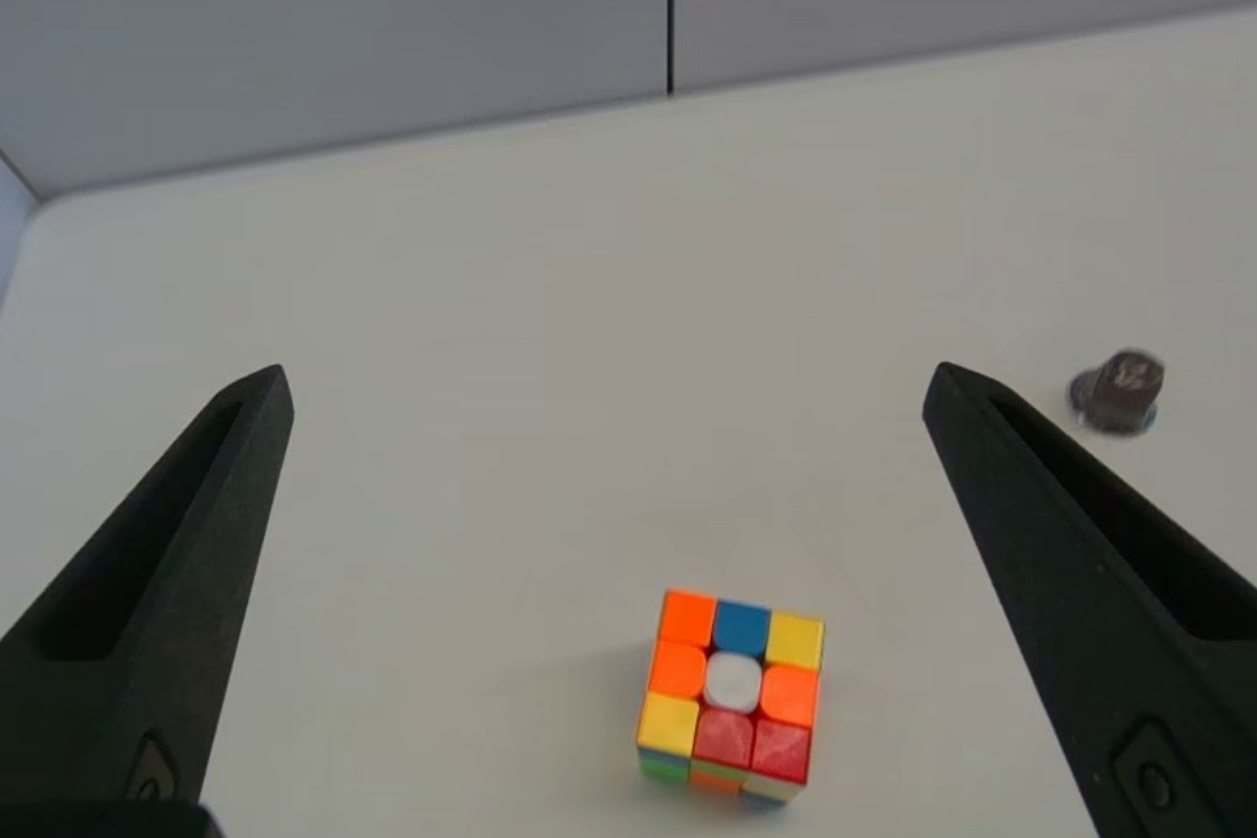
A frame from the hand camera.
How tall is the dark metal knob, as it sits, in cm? 2.9
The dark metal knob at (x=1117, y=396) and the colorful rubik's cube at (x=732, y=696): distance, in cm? 22.5
